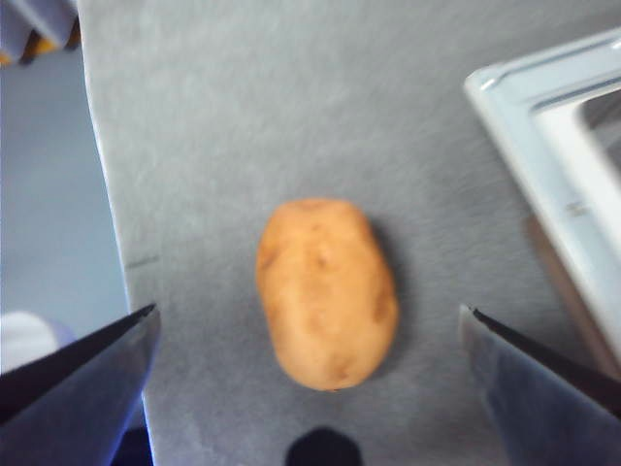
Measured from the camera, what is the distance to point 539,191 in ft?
0.676

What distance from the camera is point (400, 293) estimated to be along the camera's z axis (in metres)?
0.241

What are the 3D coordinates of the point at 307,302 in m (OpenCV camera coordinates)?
(-0.005, 0.030, 0.186)

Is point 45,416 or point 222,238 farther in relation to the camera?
point 222,238

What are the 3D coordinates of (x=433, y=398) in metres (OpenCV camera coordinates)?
(0.058, 0.085, 0.223)

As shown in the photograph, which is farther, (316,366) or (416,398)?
(416,398)

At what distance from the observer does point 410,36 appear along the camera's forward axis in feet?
0.971

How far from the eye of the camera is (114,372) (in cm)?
10.2

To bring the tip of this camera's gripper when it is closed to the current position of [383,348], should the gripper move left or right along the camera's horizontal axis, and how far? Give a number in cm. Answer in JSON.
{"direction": "right", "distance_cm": 2.9}

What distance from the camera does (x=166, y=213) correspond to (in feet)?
0.880

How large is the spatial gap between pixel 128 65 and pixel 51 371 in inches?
10.76

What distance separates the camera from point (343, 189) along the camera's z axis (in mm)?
264

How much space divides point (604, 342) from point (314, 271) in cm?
13.9

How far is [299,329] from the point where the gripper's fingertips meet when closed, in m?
0.055

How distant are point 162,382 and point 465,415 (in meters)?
0.158

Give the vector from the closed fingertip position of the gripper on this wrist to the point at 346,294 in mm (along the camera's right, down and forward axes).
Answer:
(12, 1, 54)

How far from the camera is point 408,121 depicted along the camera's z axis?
0.275 metres

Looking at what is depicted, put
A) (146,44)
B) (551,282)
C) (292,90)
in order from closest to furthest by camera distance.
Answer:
(551,282)
(292,90)
(146,44)

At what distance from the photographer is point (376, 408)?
0.224m

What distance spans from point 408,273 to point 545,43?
0.591 ft

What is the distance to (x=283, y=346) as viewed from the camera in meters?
0.189

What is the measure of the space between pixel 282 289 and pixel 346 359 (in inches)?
1.60

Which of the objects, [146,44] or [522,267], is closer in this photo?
[522,267]

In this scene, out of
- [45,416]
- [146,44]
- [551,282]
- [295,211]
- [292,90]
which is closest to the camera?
[45,416]

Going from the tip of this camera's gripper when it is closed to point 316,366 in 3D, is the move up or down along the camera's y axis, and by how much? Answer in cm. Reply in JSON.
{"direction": "down", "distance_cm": 3.2}

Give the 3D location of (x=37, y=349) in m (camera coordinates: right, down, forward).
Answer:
(-0.156, 0.066, 0.244)

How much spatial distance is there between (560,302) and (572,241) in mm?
51
